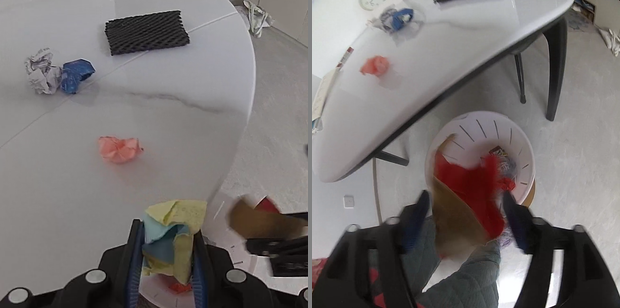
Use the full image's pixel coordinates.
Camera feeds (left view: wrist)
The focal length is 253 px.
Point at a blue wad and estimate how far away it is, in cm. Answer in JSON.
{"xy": [76, 72], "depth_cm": 29.1}
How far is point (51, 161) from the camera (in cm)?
27.0
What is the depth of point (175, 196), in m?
0.25
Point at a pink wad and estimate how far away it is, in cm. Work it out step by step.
Location: (118, 148)
Opposite edges: (99, 150), (142, 150)
Size in pixels = 142 - 99 = 43 px
Physical size ≈ 4.4 cm
Depth = focal length · physical size / size in pixels = 253 · 4.4 / 43 = 25.9 cm
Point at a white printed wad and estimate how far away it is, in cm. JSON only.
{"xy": [40, 70], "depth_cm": 29.2}
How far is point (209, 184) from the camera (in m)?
0.26
